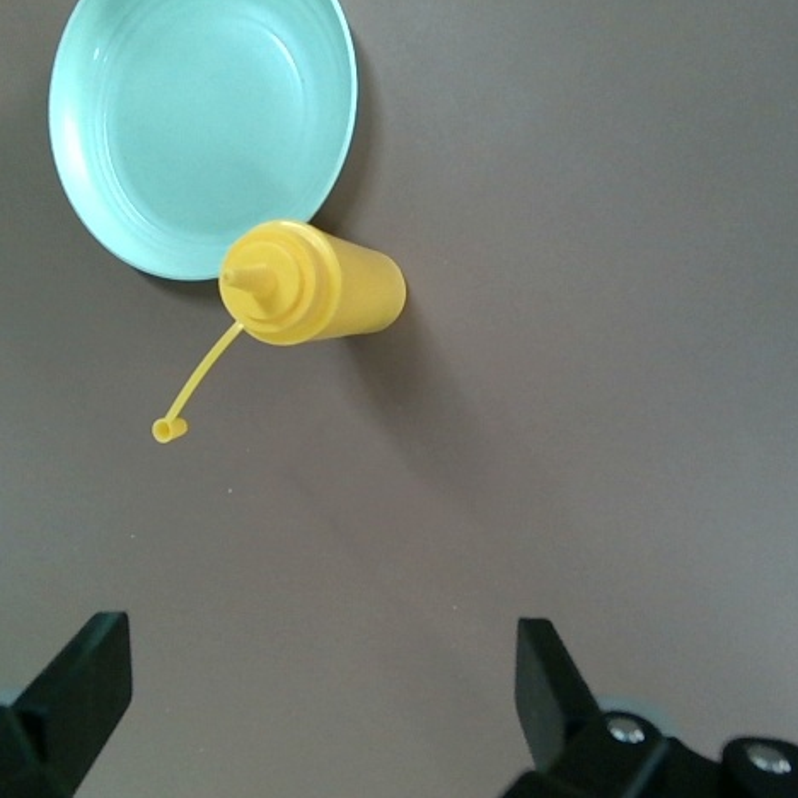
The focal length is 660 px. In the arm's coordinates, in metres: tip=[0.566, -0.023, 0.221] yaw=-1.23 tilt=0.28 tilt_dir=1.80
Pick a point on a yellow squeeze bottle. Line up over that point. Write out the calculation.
Yellow squeeze bottle: at (297, 285)
Going straight down, the gripper lands at: (458, 463)
Offset right in the picture ≈ -0.035 m
Offset up in the picture ≈ 0.091 m
Picture right, in the arm's axes = (cos(yaw), sin(yaw)) = (cos(-1.23), sin(-1.23)) = (0.334, -0.942)
Picture up, in the arm's axes = (-sin(yaw), cos(yaw)) = (0.942, 0.334)
Move = offset right * picture right + offset up * picture up = -0.035 * (0.334, -0.942) + 0.091 * (0.942, 0.334) = (0.074, 0.063) m
Goal = tip + move = (0.566, -0.023) + (0.074, 0.063) = (0.640, 0.040) m
Length of the move = sqrt(0.074^2 + 0.063^2) = 0.097 m
Lined up before moving (within 0.02 m)? 0.097 >= 0.02, so no
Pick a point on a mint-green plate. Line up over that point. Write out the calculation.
Mint-green plate: at (203, 94)
Going straight down, the gripper lands at: (458, 463)
Offset right in the picture ≈ -0.151 m
Offset up in the picture ≈ 0.219 m
Picture right, in the arm's axes = (cos(yaw), sin(yaw)) = (cos(-1.23), sin(-1.23)) = (0.334, -0.942)
Picture up, in the arm's axes = (-sin(yaw), cos(yaw)) = (0.942, 0.334)
Move = offset right * picture right + offset up * picture up = -0.151 * (0.334, -0.942) + 0.219 * (0.942, 0.334) = (0.156, 0.215) m
Goal = tip + move = (0.566, -0.023) + (0.156, 0.215) = (0.722, 0.192) m
Length of the move = sqrt(0.156^2 + 0.215^2) = 0.266 m
Lined up before moving (within 0.02 m)? 0.266 >= 0.02, so no
